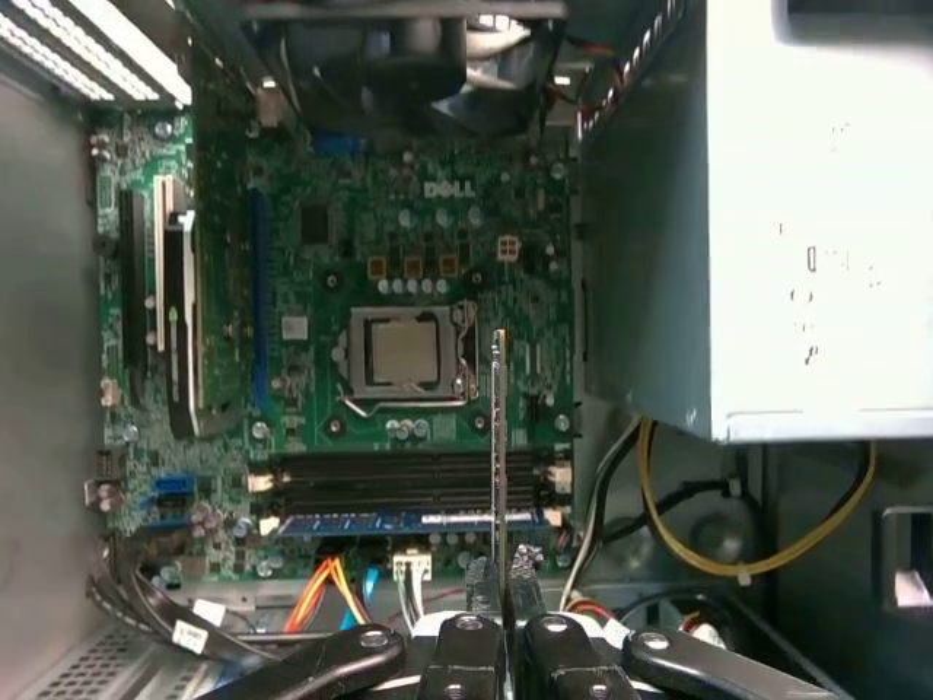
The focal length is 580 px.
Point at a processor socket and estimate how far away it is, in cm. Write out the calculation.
Pixel: (411, 355)
Edge pixels: (335, 354), (475, 350)
Size in pixels = sqrt((475 - 335)^2 + (354 - 350)^2) = 140 px
Real size: about 7.2 cm
Distance = focal length * real size / size in pixels = 580 * 7.2 / 140 = 29.8 cm
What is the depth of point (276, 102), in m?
0.272
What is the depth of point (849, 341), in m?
0.164
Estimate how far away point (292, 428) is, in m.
0.299
